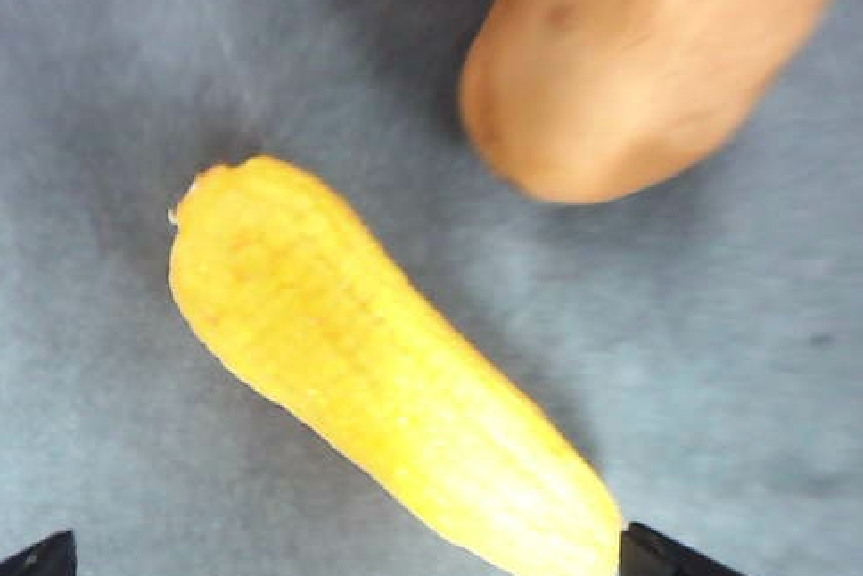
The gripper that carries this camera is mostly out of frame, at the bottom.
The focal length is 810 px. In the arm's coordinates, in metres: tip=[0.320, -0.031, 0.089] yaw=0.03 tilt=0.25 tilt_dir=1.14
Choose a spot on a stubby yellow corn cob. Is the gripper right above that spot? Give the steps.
Stubby yellow corn cob: pixel (382, 370)
Where the gripper would land: (316, 454)
Gap right in the image ≈ 0.012 m
Gap up in the image ≈ 0.027 m
Image right, in the arm's axes = (cos(yaw), sin(yaw)) = (cos(0.03), sin(0.03)) = (1.000, 0.030)
Image up, in the arm's axes = (-sin(yaw), cos(yaw)) = (-0.030, 1.000)
Move = gap right * image right + gap up * image up = 0.012 * (1.000, 0.030) + 0.027 * (-0.030, 1.000) = (0.011, 0.027) m
Goal = tip + move = (0.320, -0.031) + (0.011, 0.027) = (0.331, -0.004) m
Distance to move = sqrt(0.011^2 + 0.027^2) = 0.029 m
Lined up (within 0.02 m)? 0.029 >= 0.02, so no
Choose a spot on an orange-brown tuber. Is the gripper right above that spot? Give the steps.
Orange-brown tuber: pixel (632, 66)
Where the gripper would land: (316, 454)
Gap right in the image ≈ 0.058 m
Gap up in the image ≈ 0.084 m
Image right, in the arm's axes = (cos(yaw), sin(yaw)) = (cos(0.03), sin(0.03)) = (1.000, 0.030)
Image up, in the arm's axes = (-sin(yaw), cos(yaw)) = (-0.030, 1.000)
Move = gap right * image right + gap up * image up = 0.058 * (1.000, 0.030) + 0.084 * (-0.030, 1.000) = (0.055, 0.086) m
Goal = tip + move = (0.320, -0.031) + (0.055, 0.086) = (0.375, 0.055) m
Distance to move = sqrt(0.055^2 + 0.086^2) = 0.102 m
Lined up (within 0.02 m)? 0.102 >= 0.02, so no
